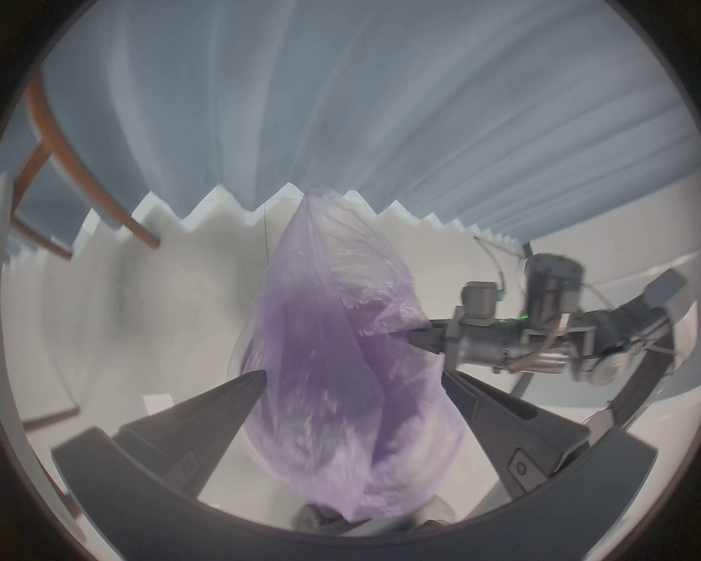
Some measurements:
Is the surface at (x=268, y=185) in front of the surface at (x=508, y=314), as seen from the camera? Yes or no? Yes.
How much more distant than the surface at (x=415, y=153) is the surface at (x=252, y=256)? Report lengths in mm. 66 mm.
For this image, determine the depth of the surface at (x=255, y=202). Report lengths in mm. 419 mm.
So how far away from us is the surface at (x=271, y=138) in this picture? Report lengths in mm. 264 mm.
